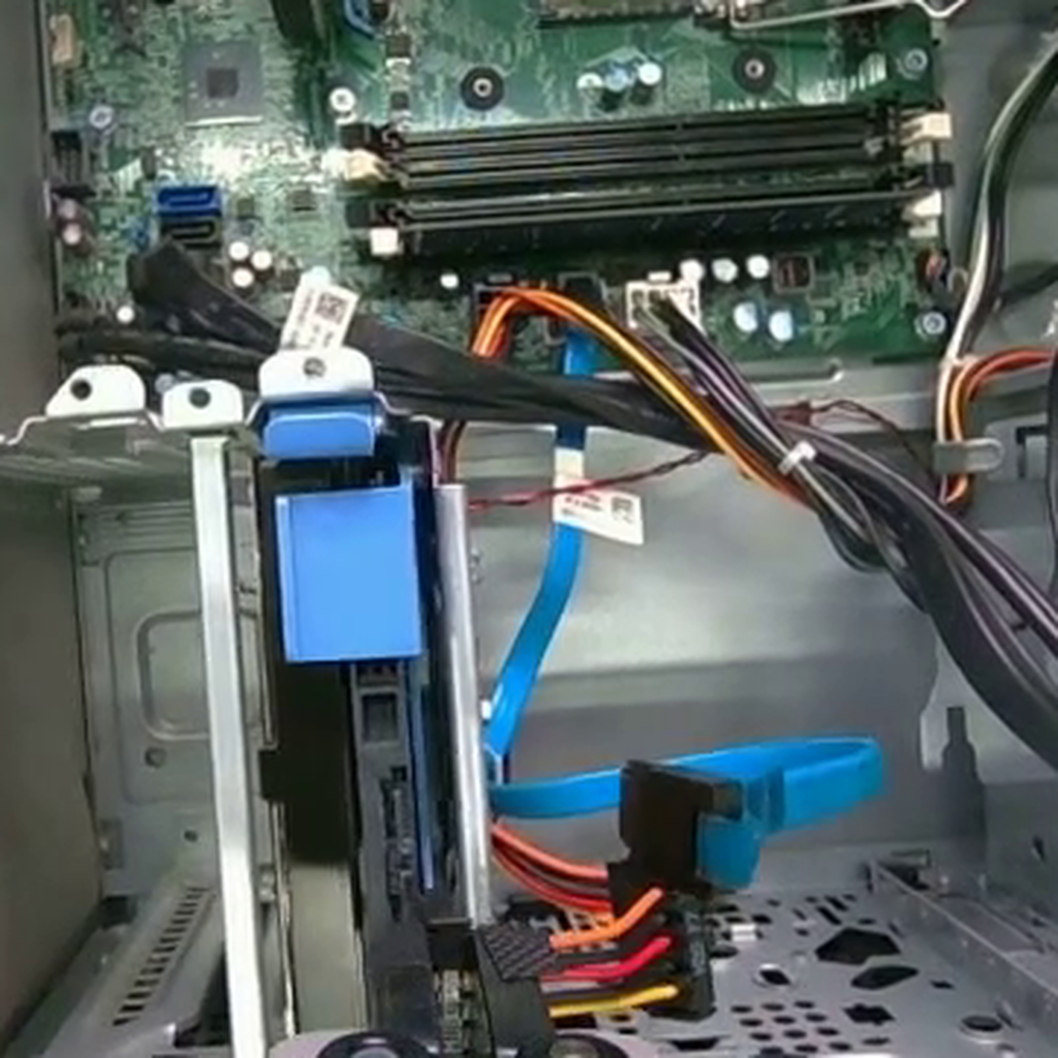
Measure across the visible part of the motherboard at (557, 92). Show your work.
Real span: about 24.4 cm
Edges: (51, 92), (936, 92)
Span in the image = 936 - 51 = 885 px
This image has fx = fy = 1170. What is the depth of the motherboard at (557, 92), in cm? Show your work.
Distance = focal length * real span / span in the image = 1170 * 24.4 / 885 = 32.3 cm
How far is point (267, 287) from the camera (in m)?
0.32
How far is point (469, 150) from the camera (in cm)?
31.2
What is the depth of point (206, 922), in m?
0.28
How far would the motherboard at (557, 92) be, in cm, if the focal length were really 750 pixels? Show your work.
Distance = focal length * real span / span in the image = 750 * 24.4 / 885 = 20.7 cm
